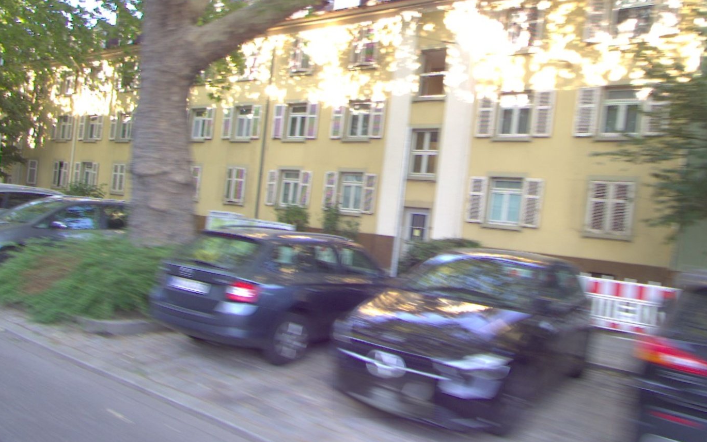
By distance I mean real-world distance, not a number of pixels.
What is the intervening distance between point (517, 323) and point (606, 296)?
19.7ft

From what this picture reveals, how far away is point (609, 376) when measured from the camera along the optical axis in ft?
22.0

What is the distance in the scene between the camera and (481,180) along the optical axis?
17.7 metres

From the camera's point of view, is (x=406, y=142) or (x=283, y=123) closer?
(x=406, y=142)

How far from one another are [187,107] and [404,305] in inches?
247

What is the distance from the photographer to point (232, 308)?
5.36 m

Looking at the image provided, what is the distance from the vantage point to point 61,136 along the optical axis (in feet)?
119

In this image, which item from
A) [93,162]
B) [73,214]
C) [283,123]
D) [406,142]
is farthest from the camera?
[93,162]

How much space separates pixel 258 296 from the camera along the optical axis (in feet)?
18.1

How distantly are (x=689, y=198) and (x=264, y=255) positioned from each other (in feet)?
33.0

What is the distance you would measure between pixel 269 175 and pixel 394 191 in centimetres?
694

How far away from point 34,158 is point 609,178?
37316 millimetres

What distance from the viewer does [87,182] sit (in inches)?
1335

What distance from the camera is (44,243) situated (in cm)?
881

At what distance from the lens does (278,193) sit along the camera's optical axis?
23.7 metres

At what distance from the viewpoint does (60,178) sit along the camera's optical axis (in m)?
35.8

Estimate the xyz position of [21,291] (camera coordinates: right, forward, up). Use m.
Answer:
(-4.55, 7.51, -0.96)

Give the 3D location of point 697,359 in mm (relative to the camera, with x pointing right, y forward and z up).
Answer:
(2329, 3195, -897)

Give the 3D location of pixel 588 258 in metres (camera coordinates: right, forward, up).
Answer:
(7.40, 15.37, -1.12)

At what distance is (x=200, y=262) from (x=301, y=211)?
13825 millimetres

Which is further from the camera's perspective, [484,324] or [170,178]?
[170,178]

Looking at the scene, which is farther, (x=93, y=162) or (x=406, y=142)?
(x=93, y=162)

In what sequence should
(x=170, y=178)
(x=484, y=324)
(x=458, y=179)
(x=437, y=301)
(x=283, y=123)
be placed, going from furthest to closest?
(x=283, y=123), (x=458, y=179), (x=170, y=178), (x=437, y=301), (x=484, y=324)
